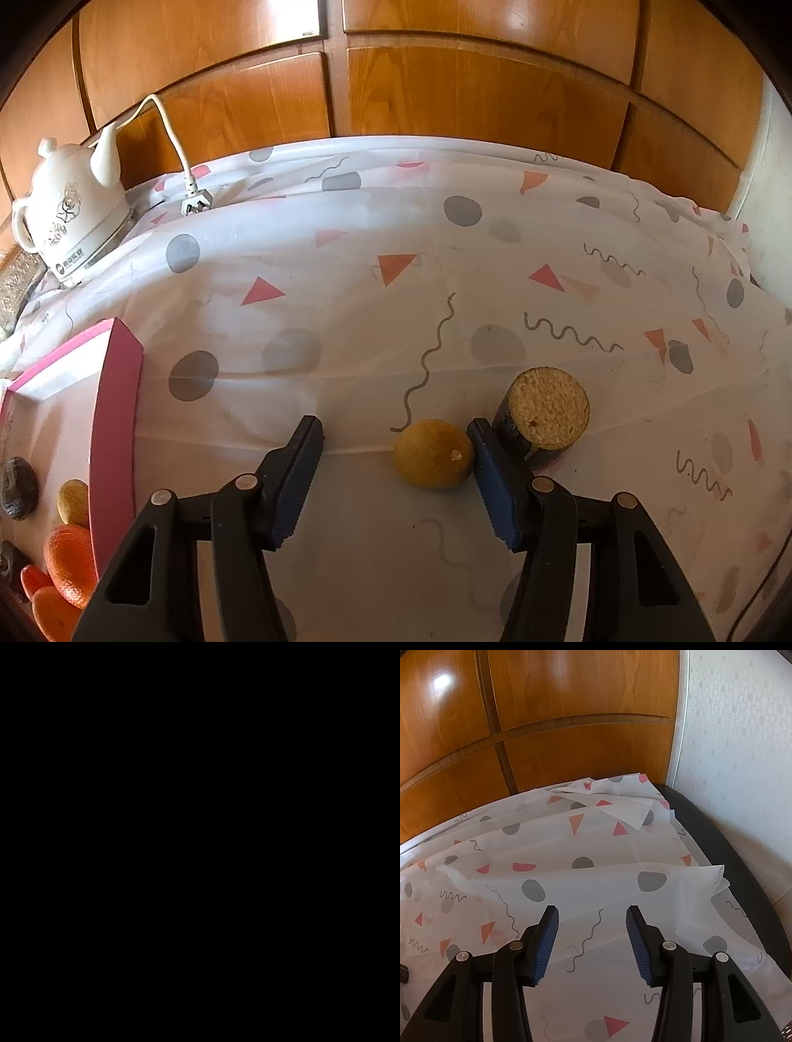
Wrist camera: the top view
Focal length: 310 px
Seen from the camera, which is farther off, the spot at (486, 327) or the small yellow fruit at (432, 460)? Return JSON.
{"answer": "spot at (486, 327)"}

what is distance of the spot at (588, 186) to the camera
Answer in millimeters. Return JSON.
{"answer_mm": 216}

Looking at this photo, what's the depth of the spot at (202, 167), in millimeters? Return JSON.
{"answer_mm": 263}

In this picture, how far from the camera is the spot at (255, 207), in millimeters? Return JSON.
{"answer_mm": 189}

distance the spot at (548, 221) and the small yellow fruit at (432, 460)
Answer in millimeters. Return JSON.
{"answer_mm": 218}

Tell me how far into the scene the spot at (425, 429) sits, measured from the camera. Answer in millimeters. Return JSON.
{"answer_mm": 101}

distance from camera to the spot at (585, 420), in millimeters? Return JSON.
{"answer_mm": 94}

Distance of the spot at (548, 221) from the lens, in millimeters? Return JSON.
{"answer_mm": 215}

